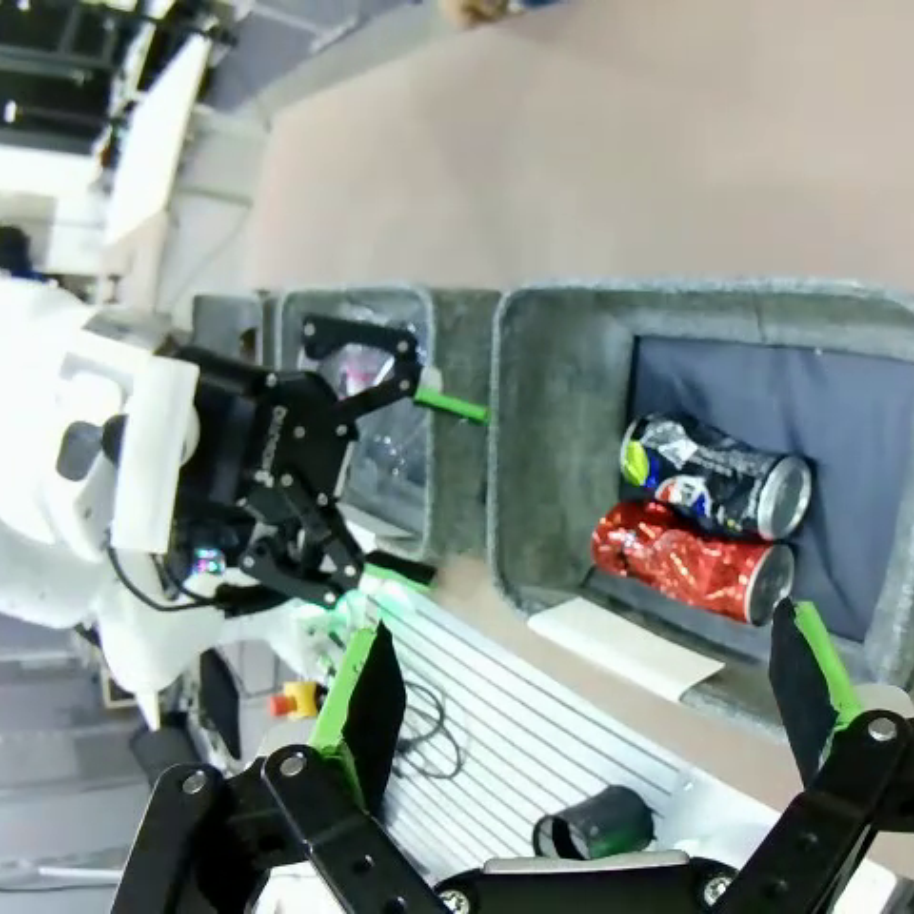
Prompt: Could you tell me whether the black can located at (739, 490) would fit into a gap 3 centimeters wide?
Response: Nope

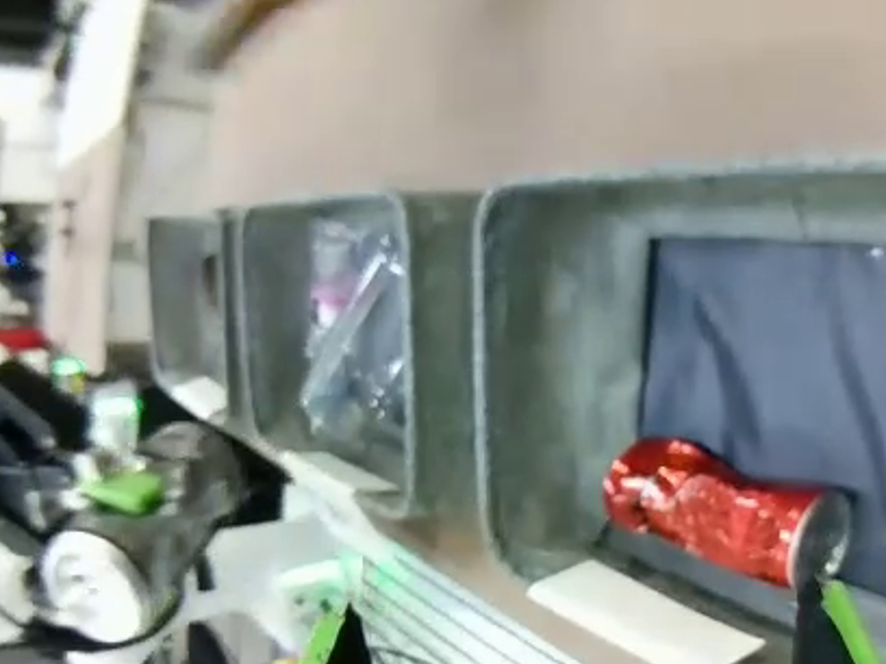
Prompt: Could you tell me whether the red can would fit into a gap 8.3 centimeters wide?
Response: Yep

